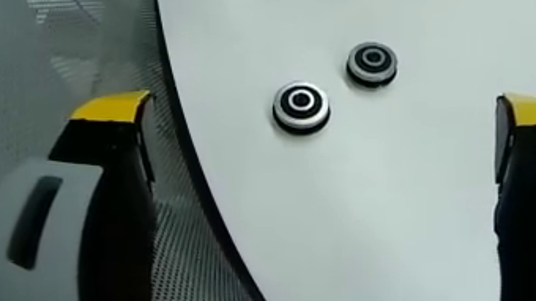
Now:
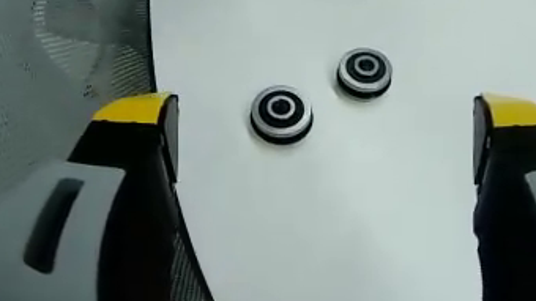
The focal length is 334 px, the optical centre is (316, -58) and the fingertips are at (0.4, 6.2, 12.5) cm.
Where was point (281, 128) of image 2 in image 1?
[302, 119]
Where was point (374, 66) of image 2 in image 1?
[381, 58]
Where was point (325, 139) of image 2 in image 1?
[341, 128]
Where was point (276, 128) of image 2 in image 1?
[298, 119]
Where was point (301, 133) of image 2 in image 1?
[321, 123]
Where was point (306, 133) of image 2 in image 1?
[325, 123]
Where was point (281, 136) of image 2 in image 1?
[303, 127]
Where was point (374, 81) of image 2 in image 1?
[381, 71]
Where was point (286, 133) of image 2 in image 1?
[307, 123]
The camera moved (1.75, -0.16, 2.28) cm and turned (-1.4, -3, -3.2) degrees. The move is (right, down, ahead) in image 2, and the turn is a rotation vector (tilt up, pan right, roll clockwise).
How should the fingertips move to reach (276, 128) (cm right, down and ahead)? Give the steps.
Same point in image 1: (298, 119)
Lens distortion: significant, but it mostly cancels in the depth
Corrected for the turn = (298, 119) rotated by (1.4, 3, 3.2) degrees = (306, 108)
Shift in x = 306 - 276 = 30 px
Pixels from centre = 306 - 316 = -10 px
Depth = (focal length · move right - pixels from centre · move ahead) / shift = (334 · 1.75 - (-10) · 2.28) / 30 = (584.5 - (-22.8)) / 30 = 607.3 / 30 = 20.2 cm
Right of the camera ≈ -2.8 cm
Down from the camera ≈ 12.8 cm
Offset = (right, down, depth) - fingertips = (-2.8, 12.8, 20.2) - (0.4, 6.2, 12.5) = (-3.2, 6.6, 7.7) cm
If I closed now, would that point be between the fingertips? no
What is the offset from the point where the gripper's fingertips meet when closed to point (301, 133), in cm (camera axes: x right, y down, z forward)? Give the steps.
Same point in image 1: (321, 123)
Lens distortion: significant, but it mostly cancels in the depth
Corrected for the turn = (321, 123) rotated by (1.4, 3, 3.2) degrees = (329, 113)
Shift in x = 329 - 301 = 28 px
Pixels from centre = 329 - 316 = 13 px
Depth = (focal length · move right - pixels from centre · move ahead) / shift = (334 · 1.75 - 13 · 2.28) / 28 = (584.5 - 29.64) / 28 = 554.86 / 28 = 19.8 cm
Right of the camera ≈ -1.0 cm
Down from the camera ≈ 12.9 cm
Offset = (right, down, depth) - fingertips = (-1.0, 12.9, 19.8) - (0.4, 6.2, 12.5) = (-1.4, 6.7, 7.3) cm
If I closed now, would that point be between the fingertips? no
